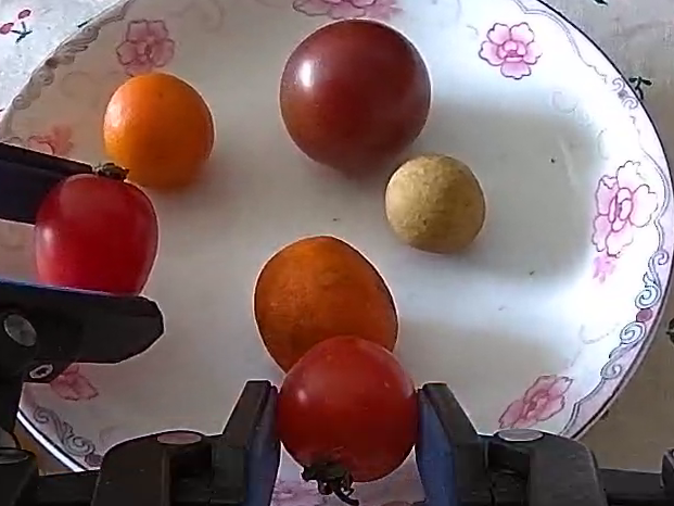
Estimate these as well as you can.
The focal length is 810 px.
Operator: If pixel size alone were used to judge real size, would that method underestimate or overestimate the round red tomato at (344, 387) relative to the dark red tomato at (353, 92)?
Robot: overestimate
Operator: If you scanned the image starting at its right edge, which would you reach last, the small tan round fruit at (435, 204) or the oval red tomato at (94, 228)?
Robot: the oval red tomato
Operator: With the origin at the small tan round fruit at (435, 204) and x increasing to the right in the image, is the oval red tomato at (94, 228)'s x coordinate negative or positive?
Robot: negative
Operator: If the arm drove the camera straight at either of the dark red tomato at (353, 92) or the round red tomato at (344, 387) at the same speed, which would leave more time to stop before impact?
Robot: the dark red tomato
